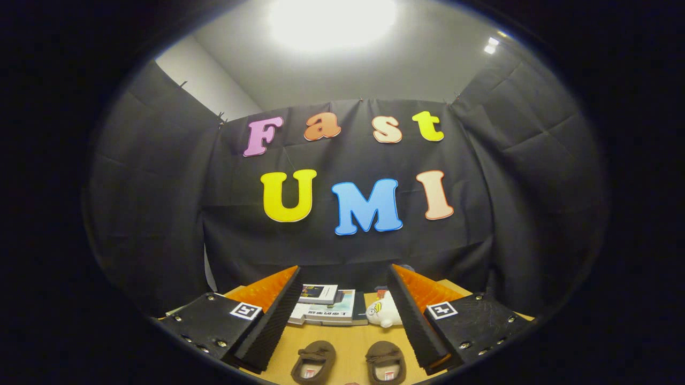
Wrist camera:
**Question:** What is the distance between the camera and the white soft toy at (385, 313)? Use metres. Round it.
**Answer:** 0.42

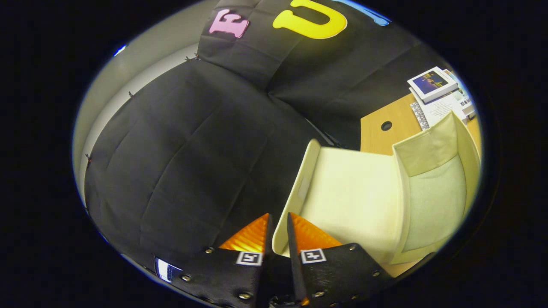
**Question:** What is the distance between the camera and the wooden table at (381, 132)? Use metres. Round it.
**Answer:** 0.49

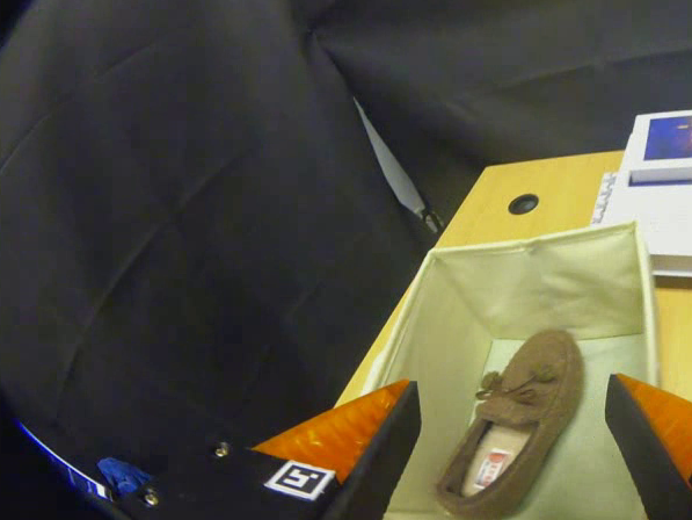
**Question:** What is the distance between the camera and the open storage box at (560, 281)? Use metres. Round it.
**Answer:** 0.27

